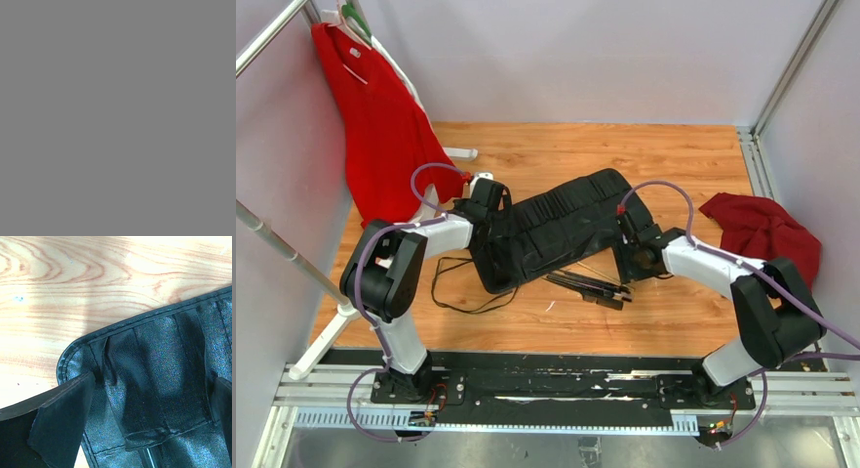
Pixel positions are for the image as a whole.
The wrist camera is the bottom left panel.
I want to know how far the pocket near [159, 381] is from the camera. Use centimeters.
14.3 cm, roughly.

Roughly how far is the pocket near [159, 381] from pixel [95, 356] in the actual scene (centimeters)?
approx 4.8 cm

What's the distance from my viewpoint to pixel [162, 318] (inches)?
The depth is 5.5 in.

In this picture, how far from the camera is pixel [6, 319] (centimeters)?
I'd say 16.5 cm.

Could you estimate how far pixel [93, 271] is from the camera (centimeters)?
Somewhere near 14.9 cm.

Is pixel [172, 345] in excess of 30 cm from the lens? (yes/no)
No.

